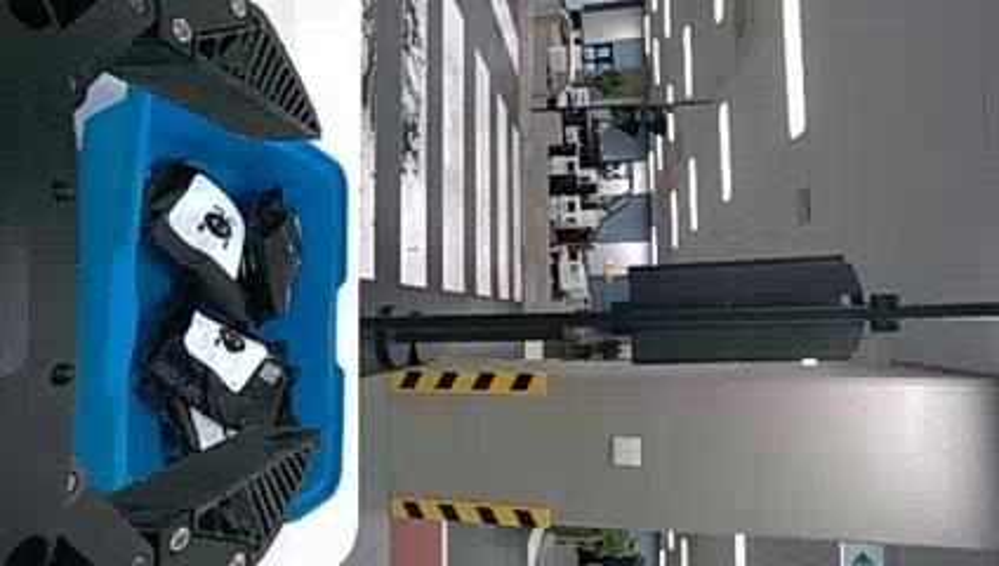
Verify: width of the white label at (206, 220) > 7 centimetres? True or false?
False

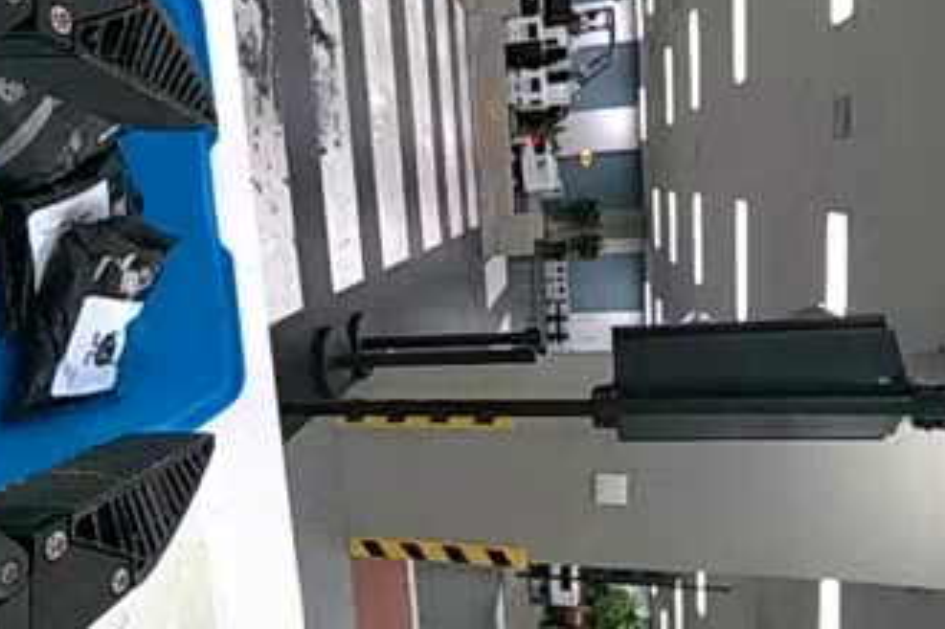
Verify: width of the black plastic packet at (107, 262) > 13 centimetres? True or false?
False

